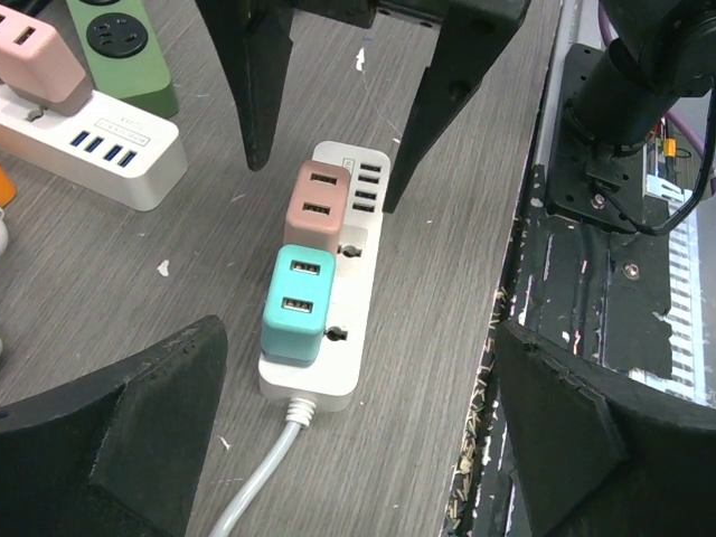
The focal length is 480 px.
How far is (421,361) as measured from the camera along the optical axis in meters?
0.27

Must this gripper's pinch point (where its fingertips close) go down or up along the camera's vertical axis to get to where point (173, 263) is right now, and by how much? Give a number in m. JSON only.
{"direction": "up", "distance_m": 0.022}

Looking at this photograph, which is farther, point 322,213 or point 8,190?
point 8,190

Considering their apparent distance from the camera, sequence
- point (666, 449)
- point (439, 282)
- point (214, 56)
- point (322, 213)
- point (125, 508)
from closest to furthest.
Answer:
point (666, 449)
point (125, 508)
point (322, 213)
point (439, 282)
point (214, 56)

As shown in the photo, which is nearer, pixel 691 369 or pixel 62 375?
pixel 62 375

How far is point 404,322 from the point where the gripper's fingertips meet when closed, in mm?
138

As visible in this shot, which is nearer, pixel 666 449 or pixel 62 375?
pixel 666 449

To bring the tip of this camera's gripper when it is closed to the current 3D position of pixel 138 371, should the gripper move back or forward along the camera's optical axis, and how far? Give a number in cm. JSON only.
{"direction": "back", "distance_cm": 5.0}

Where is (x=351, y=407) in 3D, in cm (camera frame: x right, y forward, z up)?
(-0.3, 25.6, -7.4)

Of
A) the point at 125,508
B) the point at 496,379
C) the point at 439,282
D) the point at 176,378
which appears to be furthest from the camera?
the point at 439,282

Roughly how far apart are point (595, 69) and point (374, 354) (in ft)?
0.87

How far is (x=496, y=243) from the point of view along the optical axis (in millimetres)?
321

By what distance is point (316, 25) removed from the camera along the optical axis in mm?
407

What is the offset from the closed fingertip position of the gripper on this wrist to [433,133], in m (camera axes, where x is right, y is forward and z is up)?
(0.029, 0.042, 0.072)

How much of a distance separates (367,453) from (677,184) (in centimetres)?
32.3

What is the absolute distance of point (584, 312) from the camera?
0.30 m

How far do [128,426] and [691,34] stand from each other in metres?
0.33

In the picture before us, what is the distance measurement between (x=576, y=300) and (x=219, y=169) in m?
0.25

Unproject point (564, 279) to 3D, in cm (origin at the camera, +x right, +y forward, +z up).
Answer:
(13.6, 31.4, -0.7)

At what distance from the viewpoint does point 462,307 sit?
11.60 inches

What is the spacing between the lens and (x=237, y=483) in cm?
23.1

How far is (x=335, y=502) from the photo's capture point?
0.762ft

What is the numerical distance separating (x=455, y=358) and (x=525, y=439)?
0.521 ft

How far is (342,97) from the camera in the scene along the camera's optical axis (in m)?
0.37

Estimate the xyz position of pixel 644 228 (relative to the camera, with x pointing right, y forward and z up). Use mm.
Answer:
(202, 333, 28)

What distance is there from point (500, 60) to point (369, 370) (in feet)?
1.00

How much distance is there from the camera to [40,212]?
0.940ft
